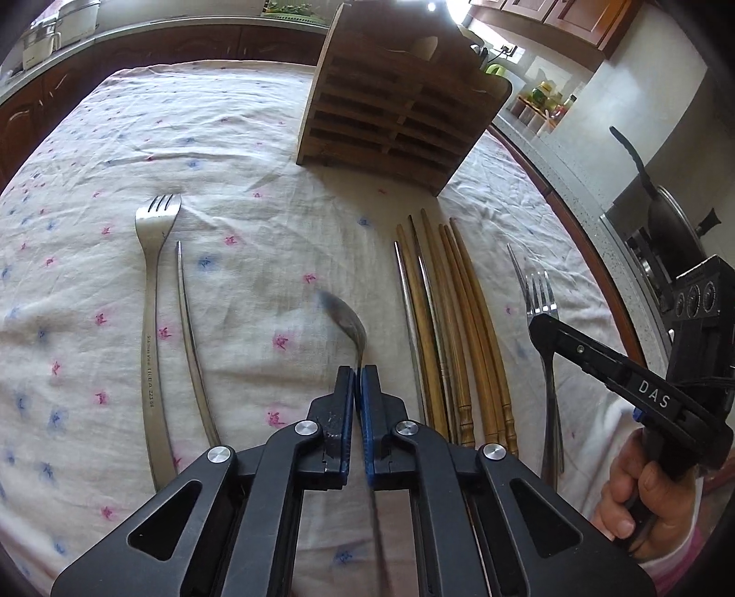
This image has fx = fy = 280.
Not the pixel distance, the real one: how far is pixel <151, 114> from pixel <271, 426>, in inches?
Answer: 12.4
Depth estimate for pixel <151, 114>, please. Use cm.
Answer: 18.9
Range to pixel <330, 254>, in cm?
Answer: 16.9
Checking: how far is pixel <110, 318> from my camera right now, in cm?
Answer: 10.1
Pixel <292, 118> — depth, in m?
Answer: 0.250
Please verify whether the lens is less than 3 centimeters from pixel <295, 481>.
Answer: Nope
